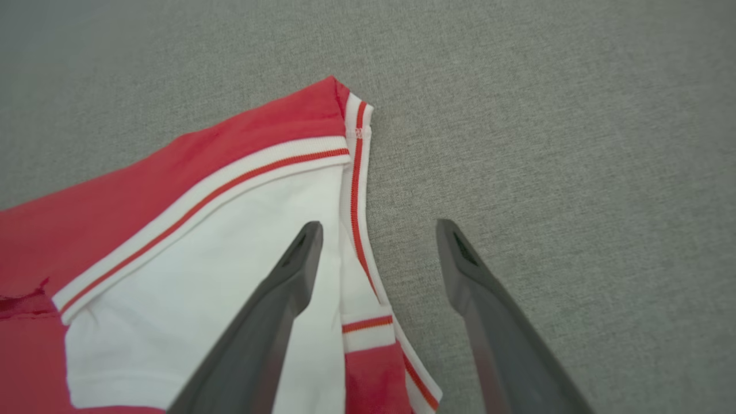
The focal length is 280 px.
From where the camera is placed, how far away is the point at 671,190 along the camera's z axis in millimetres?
133

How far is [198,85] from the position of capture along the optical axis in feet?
0.613

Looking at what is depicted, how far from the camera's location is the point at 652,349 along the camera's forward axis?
11.7 centimetres

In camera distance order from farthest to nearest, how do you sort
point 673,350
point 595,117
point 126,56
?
point 126,56, point 595,117, point 673,350

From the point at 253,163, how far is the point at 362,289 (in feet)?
0.270

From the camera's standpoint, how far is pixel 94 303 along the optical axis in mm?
138

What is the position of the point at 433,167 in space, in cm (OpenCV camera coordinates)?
(3.5, -2.0, 15.0)

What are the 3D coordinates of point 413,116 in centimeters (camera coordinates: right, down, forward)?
(2.5, -5.0, 15.9)

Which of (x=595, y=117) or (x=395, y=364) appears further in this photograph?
(x=595, y=117)

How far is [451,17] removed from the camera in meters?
0.177

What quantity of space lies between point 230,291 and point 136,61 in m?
0.197

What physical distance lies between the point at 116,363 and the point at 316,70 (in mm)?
191

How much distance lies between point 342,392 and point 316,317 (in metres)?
0.033

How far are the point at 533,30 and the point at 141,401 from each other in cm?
29.0

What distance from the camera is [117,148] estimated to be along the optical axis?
0.181 metres

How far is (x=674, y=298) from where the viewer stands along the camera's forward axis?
0.121 metres

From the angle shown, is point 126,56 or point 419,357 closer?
point 419,357

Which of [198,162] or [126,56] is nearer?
[198,162]

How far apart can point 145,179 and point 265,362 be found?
151mm

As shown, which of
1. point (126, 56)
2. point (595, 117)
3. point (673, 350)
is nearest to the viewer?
point (673, 350)

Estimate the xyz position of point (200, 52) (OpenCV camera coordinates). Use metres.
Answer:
(-0.119, -0.109, 0.197)

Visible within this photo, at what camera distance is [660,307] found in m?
0.120

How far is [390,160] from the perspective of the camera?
6.04 inches
